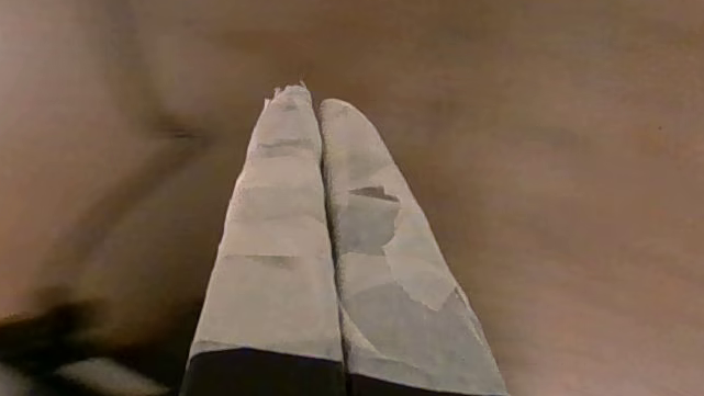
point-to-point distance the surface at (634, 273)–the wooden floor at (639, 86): 6 inches
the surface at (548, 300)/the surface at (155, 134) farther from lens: The surface at (155, 134)
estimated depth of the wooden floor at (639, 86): 21 inches
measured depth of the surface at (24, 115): 31 inches
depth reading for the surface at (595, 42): 21 inches
